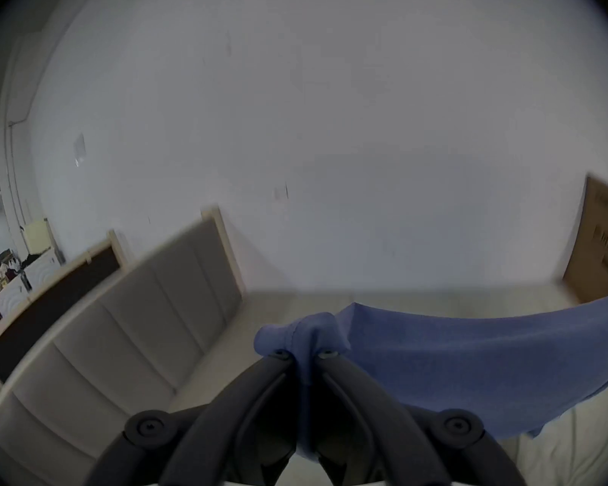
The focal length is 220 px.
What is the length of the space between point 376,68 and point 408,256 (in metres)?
0.576

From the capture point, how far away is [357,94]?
48.6 centimetres

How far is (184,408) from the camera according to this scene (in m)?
0.394

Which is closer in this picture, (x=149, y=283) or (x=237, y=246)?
(x=149, y=283)

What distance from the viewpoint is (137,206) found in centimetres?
85.7

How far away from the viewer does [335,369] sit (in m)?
0.079

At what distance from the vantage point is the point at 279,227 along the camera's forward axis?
0.724 metres

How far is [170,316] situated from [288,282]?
0.450 meters

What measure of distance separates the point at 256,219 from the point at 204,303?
33.1 cm

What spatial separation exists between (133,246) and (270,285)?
89.1 centimetres

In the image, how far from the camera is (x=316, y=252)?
2.404 feet

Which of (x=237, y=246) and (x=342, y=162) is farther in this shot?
(x=237, y=246)

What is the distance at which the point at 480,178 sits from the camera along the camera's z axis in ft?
1.588

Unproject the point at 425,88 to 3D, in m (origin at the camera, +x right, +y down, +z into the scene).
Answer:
(0.326, -0.423, 0.425)

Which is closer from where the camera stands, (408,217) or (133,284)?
(133,284)

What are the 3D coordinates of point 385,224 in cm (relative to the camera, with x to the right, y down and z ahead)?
(25.0, -5.8, 63.1)

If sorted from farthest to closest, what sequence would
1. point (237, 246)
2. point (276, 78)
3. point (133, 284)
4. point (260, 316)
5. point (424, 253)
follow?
point (237, 246)
point (260, 316)
point (424, 253)
point (276, 78)
point (133, 284)

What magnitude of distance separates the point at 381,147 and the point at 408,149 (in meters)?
0.077

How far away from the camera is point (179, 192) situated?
0.760 metres

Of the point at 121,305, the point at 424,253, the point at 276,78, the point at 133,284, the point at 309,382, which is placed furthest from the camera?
the point at 424,253

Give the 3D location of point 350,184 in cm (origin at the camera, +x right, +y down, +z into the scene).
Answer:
(13.5, -17.0, 60.5)

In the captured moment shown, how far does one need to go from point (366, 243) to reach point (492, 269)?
497 mm

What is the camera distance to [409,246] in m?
0.640
